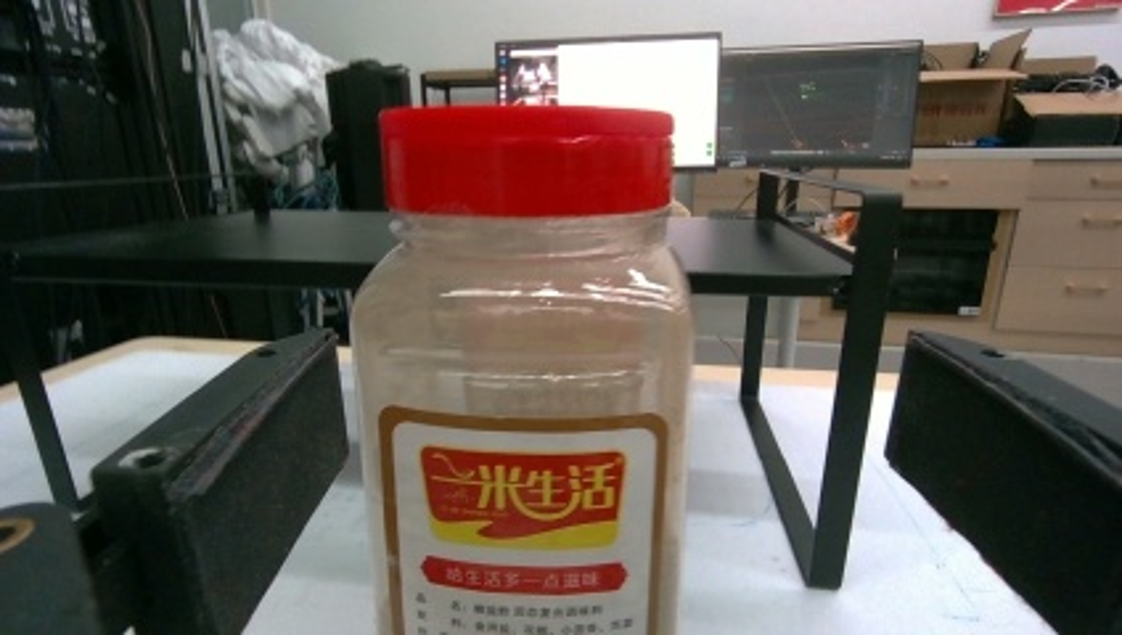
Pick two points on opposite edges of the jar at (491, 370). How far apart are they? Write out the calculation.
True size ≈ 6.5 cm
Opposite edges: (355, 370), (689, 370)
Size in pixels = 689 - 355 = 334 px
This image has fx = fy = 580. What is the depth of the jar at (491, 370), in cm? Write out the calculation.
Distance = focal length × true size / size in pixels = 580 × 6.5 / 334 = 11.3 cm
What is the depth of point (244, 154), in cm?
242.9
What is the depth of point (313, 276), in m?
0.263
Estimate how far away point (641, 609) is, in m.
0.117
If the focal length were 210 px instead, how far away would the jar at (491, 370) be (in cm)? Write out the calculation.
Distance = focal length × true size / size in pixels = 210 × 6.5 / 334 = 4.1 cm
